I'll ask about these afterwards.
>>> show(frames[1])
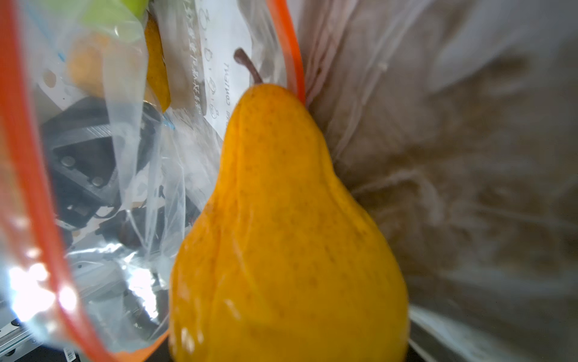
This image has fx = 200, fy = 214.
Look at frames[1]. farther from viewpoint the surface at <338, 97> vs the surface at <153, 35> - the surface at <153, 35>
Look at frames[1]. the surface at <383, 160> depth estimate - 6.1 centimetres
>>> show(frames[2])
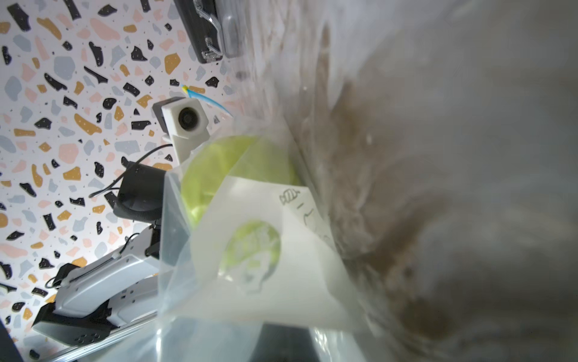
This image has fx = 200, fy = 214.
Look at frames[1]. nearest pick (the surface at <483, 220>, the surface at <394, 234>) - the surface at <483, 220>
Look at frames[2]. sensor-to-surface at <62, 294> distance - 33.9 centimetres
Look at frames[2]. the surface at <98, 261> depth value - 35.8 centimetres
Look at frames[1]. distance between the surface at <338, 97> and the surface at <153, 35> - 18.8 centimetres
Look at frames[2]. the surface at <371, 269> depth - 6.9 centimetres
